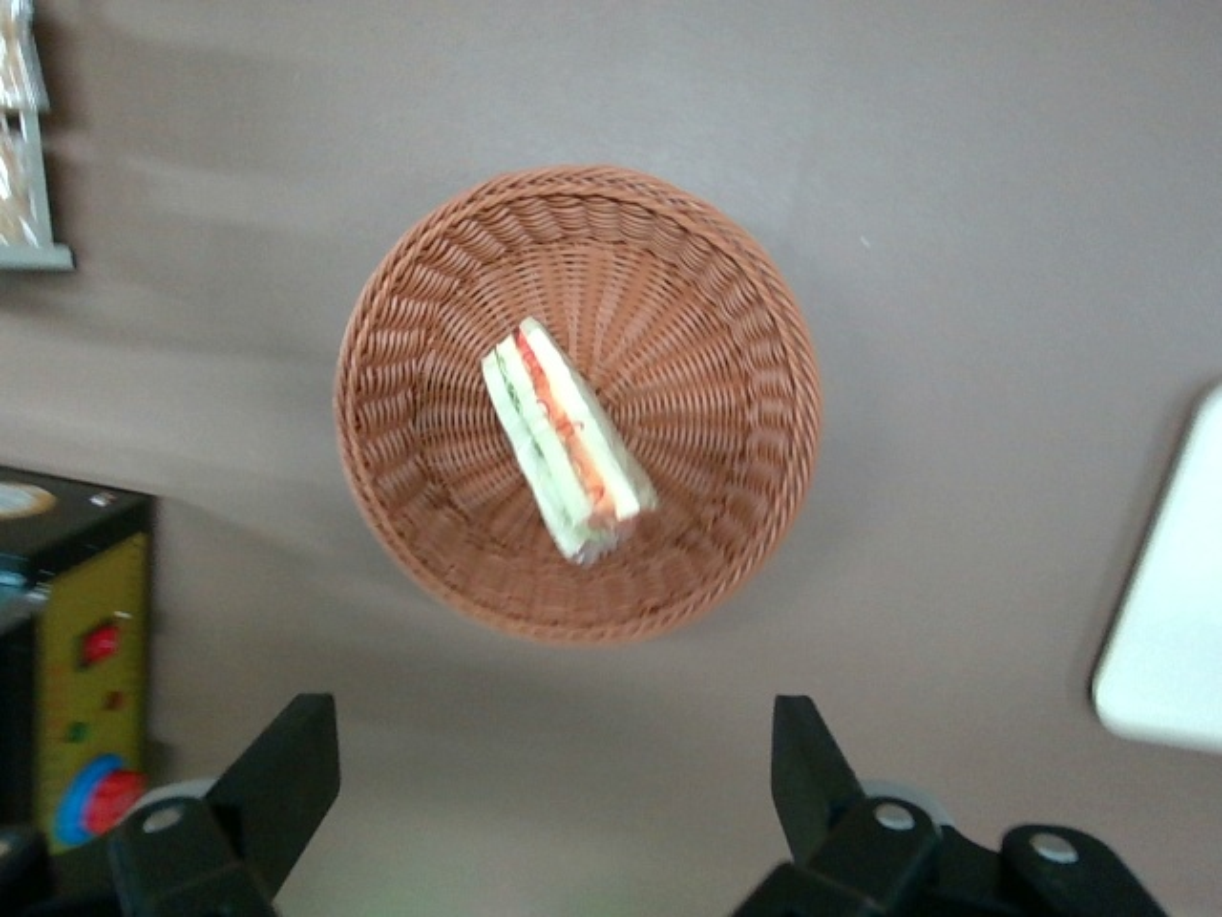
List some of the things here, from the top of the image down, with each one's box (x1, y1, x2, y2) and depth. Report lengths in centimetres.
- brown wicker basket: [336, 166, 821, 644]; 47.3 cm
- wrapped sandwich: [481, 319, 657, 564]; 39.2 cm
- white plastic tray: [1094, 386, 1222, 753]; 54.0 cm
- black and yellow box: [0, 466, 153, 850]; 44.3 cm

